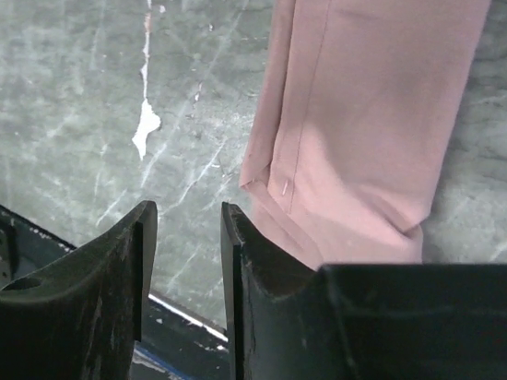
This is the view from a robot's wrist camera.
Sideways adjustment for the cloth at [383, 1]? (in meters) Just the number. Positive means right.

0.077

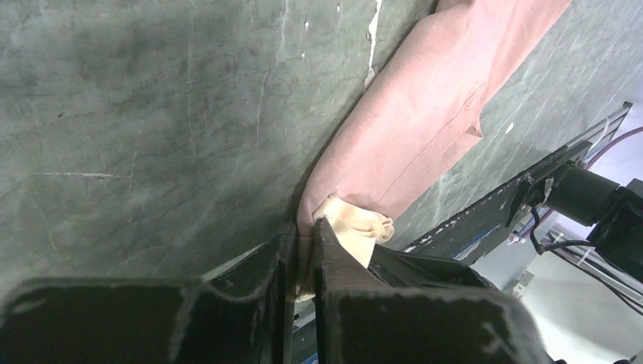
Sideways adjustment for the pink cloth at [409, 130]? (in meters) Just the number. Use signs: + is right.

0.051

